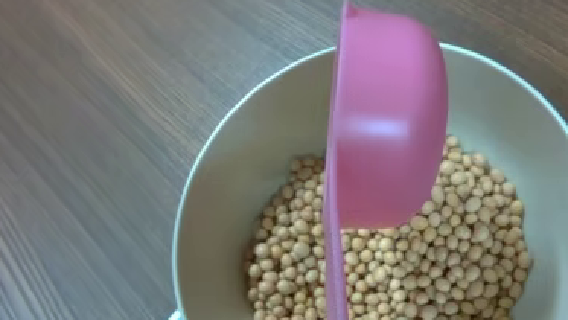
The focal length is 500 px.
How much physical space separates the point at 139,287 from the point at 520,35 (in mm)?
296

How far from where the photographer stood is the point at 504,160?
222mm

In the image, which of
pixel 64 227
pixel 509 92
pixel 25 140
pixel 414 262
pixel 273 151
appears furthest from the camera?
pixel 25 140

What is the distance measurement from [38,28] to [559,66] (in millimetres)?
425

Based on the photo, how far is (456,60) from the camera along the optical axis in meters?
0.205

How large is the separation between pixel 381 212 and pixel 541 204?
10.4 centimetres

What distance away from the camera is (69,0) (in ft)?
1.538

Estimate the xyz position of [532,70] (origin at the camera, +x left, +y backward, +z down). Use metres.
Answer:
(-0.156, -0.295, -0.057)

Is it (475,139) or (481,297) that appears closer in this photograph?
(481,297)

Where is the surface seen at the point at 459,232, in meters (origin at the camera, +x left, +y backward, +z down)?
(-0.081, -0.219, 0.033)

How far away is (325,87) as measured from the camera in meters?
0.236

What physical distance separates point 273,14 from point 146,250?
0.195 m

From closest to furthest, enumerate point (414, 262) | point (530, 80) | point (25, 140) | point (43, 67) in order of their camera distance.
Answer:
point (414, 262) < point (530, 80) < point (25, 140) < point (43, 67)

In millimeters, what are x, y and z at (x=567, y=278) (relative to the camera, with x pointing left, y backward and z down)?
(-108, -173, 45)

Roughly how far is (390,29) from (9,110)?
0.392 metres

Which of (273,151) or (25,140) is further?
(25,140)

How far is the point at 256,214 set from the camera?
0.252m

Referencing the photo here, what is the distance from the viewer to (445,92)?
5.33 inches

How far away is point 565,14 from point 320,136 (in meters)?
0.188

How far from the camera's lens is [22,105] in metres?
0.435

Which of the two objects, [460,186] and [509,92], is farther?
[460,186]

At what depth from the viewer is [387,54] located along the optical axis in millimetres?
132

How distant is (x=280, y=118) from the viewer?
24.1cm
